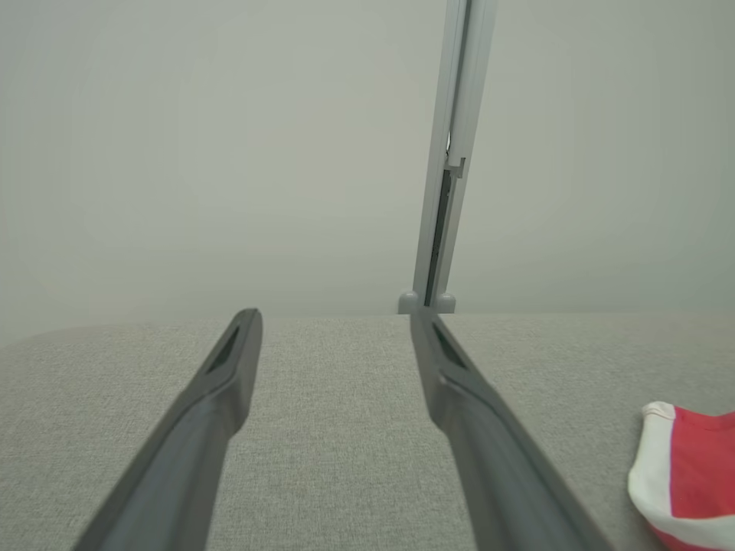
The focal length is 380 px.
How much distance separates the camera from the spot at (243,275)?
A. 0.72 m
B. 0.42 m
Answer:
A. 0.72 m
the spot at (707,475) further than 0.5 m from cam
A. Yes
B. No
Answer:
B. No
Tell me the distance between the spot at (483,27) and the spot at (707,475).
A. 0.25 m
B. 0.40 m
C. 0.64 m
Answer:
C. 0.64 m
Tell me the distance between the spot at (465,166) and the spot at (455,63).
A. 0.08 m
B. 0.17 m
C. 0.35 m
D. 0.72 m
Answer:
B. 0.17 m
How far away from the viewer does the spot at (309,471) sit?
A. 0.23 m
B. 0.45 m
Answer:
A. 0.23 m
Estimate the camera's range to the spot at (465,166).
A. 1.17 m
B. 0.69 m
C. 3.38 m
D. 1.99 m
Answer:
B. 0.69 m
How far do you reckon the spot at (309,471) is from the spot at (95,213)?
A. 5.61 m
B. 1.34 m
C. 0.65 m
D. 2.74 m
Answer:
C. 0.65 m
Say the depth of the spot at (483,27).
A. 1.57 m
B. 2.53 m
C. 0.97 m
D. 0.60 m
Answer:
D. 0.60 m
